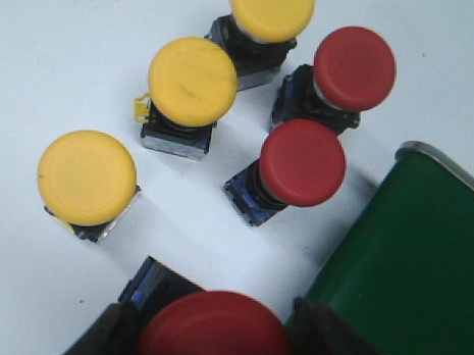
1. Is the yellow button seen at <193, 75> over 0.05 m across?
1. No
2. Yes
1
2. To end up at the yellow button seen at <193, 75>, should the red button seen at <353, 60> be nudged left or right?
1. right
2. left
2
3. Is the width of the red button seen at <353, 60> shorter than 0.02 m?
1. Yes
2. No
2
